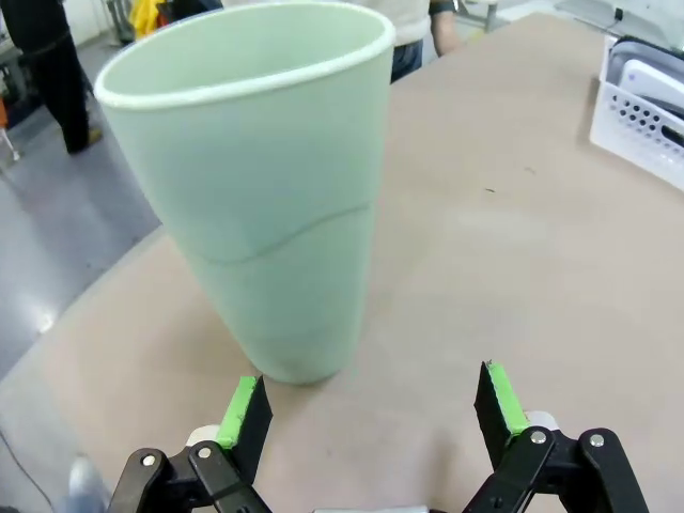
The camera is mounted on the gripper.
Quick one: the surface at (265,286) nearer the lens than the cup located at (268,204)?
No
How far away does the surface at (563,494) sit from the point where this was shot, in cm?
8.4
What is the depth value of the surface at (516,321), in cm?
21.6
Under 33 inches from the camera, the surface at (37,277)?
No
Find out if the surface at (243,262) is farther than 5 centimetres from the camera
Yes
